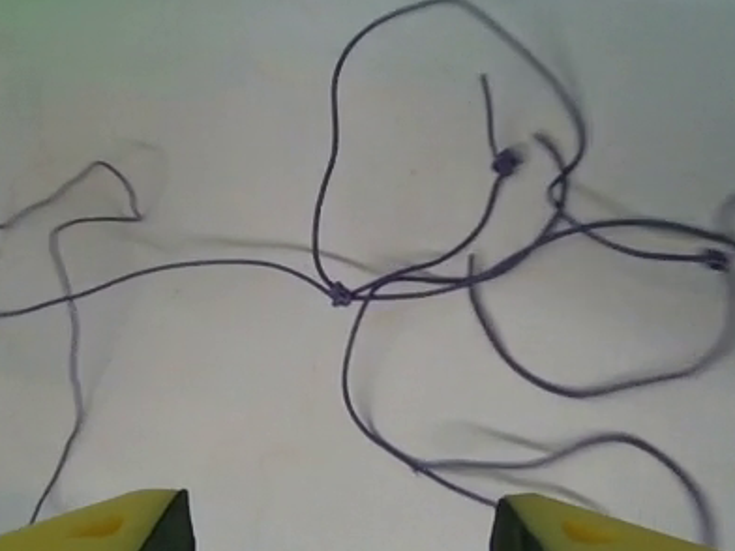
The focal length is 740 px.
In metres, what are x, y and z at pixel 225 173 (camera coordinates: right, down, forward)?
(-0.060, -0.043, 0.308)

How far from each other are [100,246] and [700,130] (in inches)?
9.93

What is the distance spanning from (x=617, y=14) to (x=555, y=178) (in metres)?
0.058

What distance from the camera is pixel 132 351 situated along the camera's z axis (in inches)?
12.26

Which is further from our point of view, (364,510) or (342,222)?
(342,222)

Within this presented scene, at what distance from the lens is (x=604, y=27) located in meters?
0.243

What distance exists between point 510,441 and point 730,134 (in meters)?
0.111

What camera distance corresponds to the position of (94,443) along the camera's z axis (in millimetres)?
311

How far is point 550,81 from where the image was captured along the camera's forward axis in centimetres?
24.8

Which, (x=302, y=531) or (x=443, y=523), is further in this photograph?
(x=302, y=531)

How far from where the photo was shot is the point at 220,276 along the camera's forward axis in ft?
0.977

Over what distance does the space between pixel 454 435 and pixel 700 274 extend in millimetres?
87

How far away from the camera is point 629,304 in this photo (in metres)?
0.220

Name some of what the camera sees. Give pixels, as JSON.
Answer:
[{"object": "cables", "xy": [340, 293]}]

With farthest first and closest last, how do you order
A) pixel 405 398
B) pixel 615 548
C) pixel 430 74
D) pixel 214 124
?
pixel 214 124 → pixel 430 74 → pixel 405 398 → pixel 615 548

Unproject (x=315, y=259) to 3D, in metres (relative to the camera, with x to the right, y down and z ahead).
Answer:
(-0.020, -0.006, 0.277)

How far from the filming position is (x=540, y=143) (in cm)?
24.4

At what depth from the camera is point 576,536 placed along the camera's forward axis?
0.079 metres
